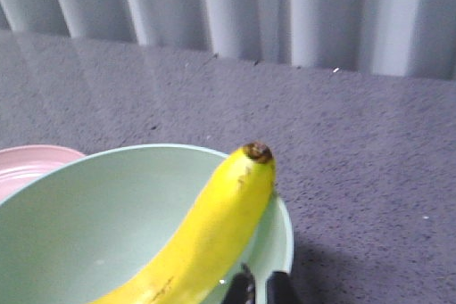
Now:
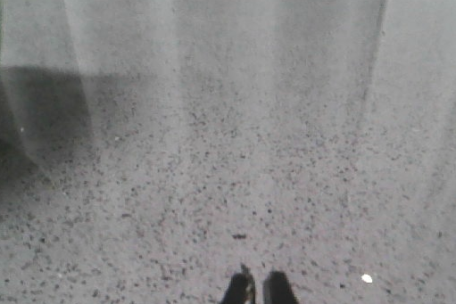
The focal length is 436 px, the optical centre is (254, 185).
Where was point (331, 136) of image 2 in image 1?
out of view
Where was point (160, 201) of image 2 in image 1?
out of view
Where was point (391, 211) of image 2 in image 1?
out of view
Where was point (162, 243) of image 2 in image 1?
out of view
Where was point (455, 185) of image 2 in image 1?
out of view
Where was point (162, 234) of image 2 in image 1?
out of view
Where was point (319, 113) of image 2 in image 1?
out of view
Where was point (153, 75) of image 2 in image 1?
[391, 267]
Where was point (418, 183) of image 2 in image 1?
out of view
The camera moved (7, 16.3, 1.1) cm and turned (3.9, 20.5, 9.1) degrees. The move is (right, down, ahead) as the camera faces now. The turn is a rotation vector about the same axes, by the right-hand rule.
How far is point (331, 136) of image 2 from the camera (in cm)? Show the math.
Match in image 1: out of view, so can't triangulate
Depth by eye ≈ 26.5 cm
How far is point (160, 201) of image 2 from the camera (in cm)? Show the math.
Match in image 1: out of view, so can't triangulate
Depth by eye ≈ 21.2 cm
